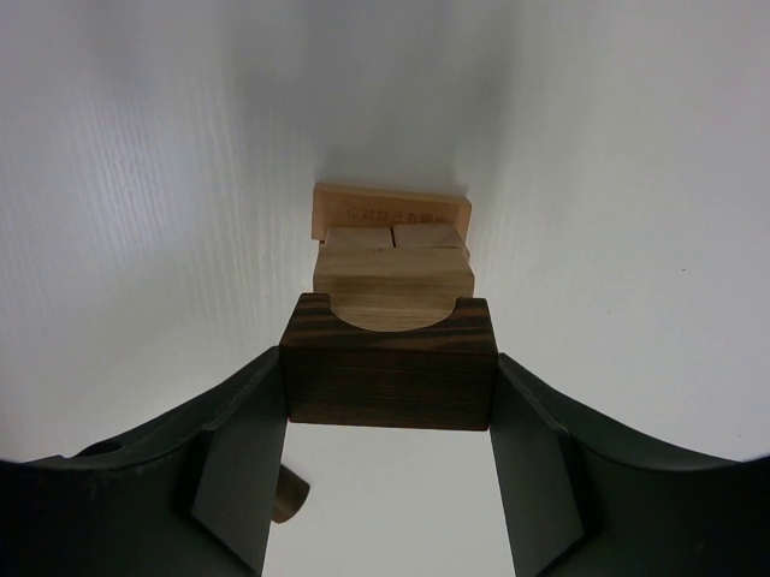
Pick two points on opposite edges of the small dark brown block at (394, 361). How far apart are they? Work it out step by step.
Real span ≈ 5.9 cm
Opposite edges: (280, 358), (495, 365)
Apparent span = √((495 - 280)² + (365 - 358)²) = 215 px
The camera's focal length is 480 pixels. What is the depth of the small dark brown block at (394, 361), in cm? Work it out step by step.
Distance = focal length × real span / apparent span = 480 × 5.9 / 215 = 13.2 cm
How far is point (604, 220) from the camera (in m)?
0.245
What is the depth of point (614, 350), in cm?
28.3
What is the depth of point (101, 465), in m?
0.059
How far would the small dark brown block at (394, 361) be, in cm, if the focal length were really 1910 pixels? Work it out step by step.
Distance = focal length × real span / apparent span = 1910 × 5.9 / 215 = 52.4 cm
